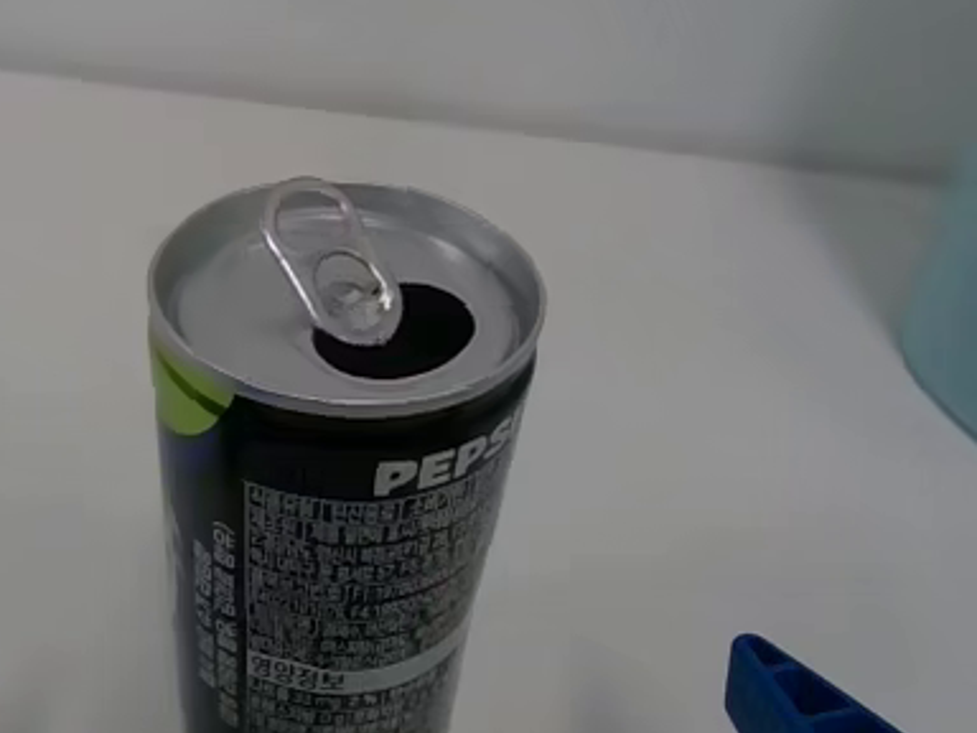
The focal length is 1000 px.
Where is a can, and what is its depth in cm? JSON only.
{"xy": [339, 428], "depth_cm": 11.5}
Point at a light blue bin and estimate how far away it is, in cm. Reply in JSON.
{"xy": [940, 327], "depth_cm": 29.2}
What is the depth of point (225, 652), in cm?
15.0
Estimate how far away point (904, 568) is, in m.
0.242
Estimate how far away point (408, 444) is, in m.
0.118
